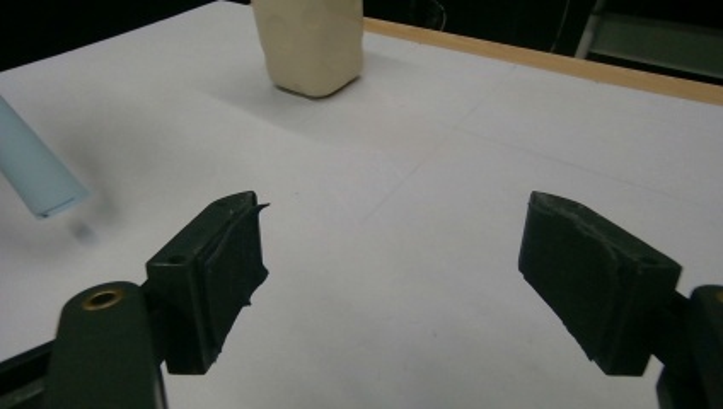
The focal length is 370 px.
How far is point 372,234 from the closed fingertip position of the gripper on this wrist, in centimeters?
12.1

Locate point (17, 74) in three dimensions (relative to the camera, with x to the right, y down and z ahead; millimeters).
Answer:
(-402, -155, 433)

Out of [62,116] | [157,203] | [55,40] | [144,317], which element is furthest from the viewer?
[55,40]

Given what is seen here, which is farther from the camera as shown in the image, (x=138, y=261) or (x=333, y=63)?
(x=333, y=63)

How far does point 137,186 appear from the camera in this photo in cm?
27.8

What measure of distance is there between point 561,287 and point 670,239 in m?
0.188

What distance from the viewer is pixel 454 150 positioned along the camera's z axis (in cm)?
29.1

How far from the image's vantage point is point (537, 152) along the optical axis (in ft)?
0.933

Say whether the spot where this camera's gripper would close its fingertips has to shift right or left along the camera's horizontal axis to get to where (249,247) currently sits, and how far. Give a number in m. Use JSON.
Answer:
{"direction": "left", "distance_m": 0.036}

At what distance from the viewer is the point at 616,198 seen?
0.244 m

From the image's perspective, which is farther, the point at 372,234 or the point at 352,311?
the point at 372,234

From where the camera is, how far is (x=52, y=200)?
0.210 m

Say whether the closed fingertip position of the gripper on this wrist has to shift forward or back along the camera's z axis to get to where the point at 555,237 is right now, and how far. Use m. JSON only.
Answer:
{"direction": "back", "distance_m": 0.023}

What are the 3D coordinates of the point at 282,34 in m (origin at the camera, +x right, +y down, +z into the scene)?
(-0.068, -0.150, 0.323)

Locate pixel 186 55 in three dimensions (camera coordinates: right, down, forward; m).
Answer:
(-0.215, -0.187, 0.458)

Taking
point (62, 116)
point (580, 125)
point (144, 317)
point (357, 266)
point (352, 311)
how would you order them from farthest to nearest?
point (62, 116)
point (580, 125)
point (357, 266)
point (352, 311)
point (144, 317)

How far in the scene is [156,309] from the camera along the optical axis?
0.225 ft

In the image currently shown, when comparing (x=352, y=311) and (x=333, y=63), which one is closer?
(x=352, y=311)

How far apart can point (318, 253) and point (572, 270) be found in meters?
0.159

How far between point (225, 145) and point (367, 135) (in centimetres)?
12.0

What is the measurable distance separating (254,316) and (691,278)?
0.235 m

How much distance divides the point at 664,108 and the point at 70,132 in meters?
0.532

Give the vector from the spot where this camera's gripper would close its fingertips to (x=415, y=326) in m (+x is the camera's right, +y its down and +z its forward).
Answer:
(0.019, 0.053, 0.075)

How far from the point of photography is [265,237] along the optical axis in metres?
0.236

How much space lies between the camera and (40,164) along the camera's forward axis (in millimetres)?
216

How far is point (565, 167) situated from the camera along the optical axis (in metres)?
0.270

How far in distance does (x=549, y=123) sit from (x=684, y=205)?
4.46 inches
